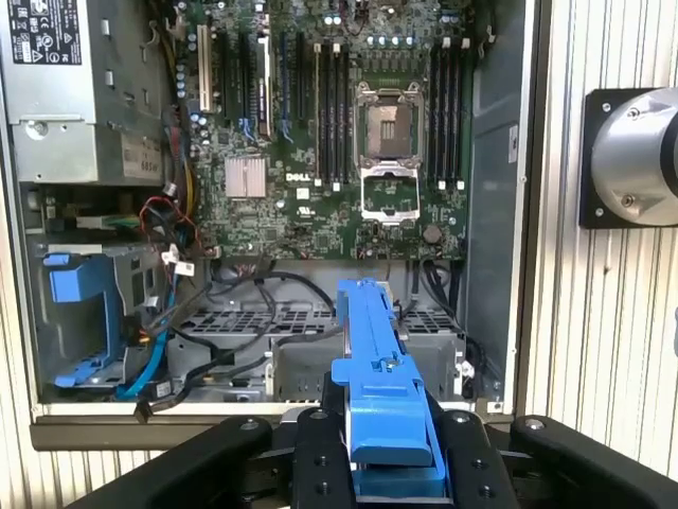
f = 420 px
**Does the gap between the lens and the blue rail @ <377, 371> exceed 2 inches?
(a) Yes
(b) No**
(a) Yes

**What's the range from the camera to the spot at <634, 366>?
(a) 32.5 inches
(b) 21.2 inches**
(b) 21.2 inches

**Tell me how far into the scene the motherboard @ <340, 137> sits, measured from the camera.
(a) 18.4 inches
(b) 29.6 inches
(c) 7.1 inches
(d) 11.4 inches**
(a) 18.4 inches

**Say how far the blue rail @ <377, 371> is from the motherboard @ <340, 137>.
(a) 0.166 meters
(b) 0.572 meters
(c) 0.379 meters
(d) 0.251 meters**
(c) 0.379 meters

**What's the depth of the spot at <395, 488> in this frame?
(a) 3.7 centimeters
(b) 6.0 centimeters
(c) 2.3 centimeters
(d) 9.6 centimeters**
(d) 9.6 centimeters

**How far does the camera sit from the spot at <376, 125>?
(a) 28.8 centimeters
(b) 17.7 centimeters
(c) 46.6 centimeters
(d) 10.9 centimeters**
(c) 46.6 centimeters

